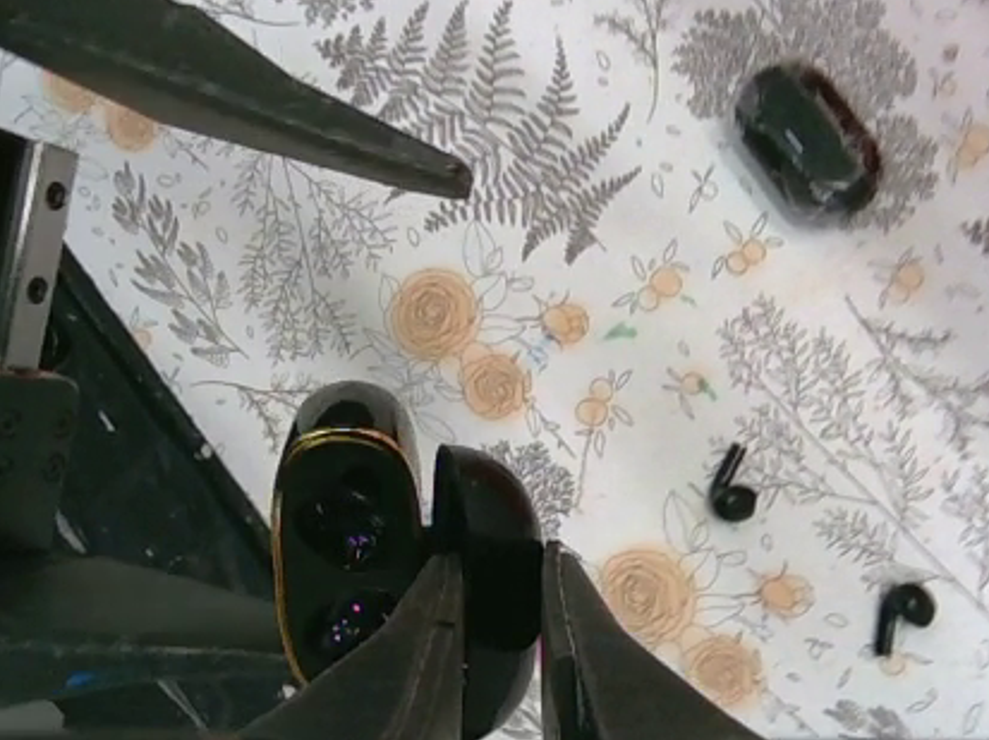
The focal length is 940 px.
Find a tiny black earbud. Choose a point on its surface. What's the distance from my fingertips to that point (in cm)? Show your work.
Where the fingertips would meet: at (504, 572), depth ~ 14.9 cm
Tiny black earbud: at (908, 602), depth ~ 34.9 cm
Ahead = object depth - fingertip depth = 34.9 - 14.9 = 20.0 cm
Right of the fingertips ~ 14.9 cm
Down from the fingertips ~ 3.7 cm
Straight-line distance = sqrt(ahead**2 + right**2 + down**2) = sqrt(20.0**2 + 14.9**2 + 3.7**2) = 25.2 cm
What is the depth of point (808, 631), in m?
0.366
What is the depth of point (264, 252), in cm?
42.0
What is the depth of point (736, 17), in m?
0.387
